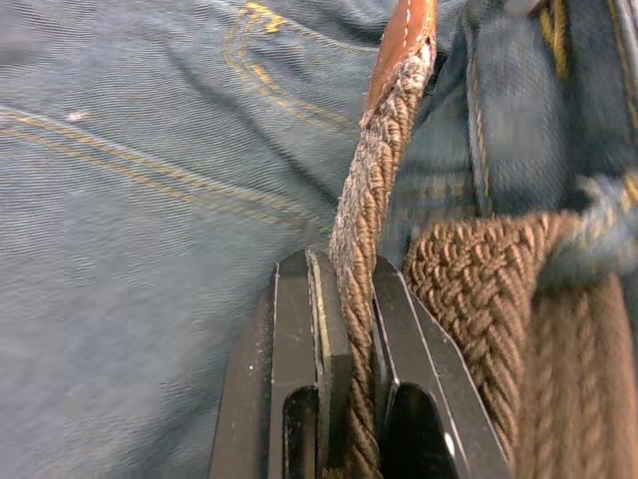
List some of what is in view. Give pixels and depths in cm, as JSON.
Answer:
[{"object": "braided belt", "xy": [374, 201], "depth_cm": 7.2}]

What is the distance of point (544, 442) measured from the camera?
0.221 feet

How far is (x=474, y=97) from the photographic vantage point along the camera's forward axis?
124mm

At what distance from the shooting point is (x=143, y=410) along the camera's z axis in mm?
117

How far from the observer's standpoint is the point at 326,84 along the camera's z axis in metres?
0.16

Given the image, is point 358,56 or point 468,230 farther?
point 358,56

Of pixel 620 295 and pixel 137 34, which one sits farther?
pixel 137 34

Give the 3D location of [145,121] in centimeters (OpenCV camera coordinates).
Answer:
(-6.8, -4.6, 15.4)

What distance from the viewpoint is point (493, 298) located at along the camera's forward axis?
6.9cm

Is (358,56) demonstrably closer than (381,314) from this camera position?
No

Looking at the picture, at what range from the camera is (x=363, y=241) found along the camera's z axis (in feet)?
0.23

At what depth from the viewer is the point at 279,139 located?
14.9cm

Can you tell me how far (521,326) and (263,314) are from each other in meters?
0.04

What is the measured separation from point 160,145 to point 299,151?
0.175 feet

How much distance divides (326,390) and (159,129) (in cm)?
12.9

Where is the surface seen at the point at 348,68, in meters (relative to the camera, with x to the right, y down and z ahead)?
(0.013, -0.070, 0.162)

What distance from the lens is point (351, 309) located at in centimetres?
6.7

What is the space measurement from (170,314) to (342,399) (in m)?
0.08
